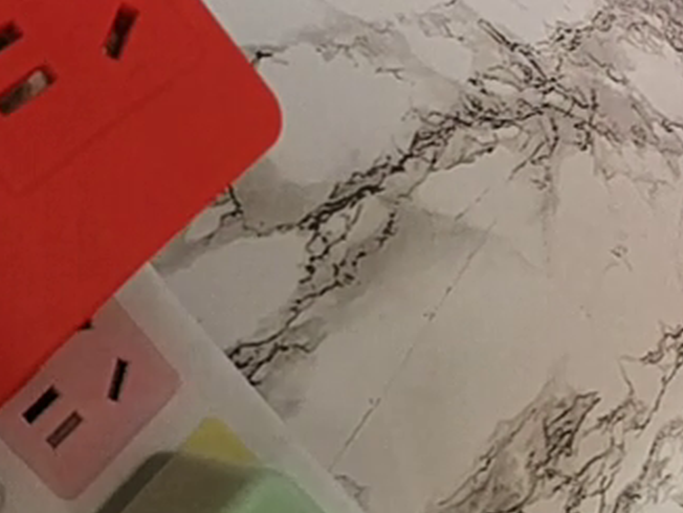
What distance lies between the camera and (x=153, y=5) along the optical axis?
3.16 inches

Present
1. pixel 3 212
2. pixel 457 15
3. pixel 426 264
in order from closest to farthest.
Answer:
pixel 3 212, pixel 426 264, pixel 457 15

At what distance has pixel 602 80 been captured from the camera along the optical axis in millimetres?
316

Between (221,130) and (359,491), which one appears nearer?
(221,130)

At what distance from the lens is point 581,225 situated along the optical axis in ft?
0.919

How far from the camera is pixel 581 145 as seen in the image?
0.292 metres

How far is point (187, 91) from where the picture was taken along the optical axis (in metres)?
0.081

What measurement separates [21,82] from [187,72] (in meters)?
0.020

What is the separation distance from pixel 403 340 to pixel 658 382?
157 mm

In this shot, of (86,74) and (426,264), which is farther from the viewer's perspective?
(426,264)

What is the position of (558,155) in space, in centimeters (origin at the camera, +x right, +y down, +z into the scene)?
(8.9, -4.1, 27.9)

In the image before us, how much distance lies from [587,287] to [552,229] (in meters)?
0.030

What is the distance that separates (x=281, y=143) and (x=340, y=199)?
0.024 metres

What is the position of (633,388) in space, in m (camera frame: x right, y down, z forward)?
(0.126, 0.057, 0.284)

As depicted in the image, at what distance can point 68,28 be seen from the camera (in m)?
0.073

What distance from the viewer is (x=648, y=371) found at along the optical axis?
0.293 meters

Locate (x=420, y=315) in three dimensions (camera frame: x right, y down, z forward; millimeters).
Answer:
(24, 18, 217)

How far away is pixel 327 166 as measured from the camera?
0.207 m

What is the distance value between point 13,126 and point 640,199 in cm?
30.4

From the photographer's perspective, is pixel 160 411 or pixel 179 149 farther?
pixel 160 411

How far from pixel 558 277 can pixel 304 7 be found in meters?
0.138

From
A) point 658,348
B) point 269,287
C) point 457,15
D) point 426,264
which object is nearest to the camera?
point 269,287

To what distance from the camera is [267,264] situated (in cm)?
18.8
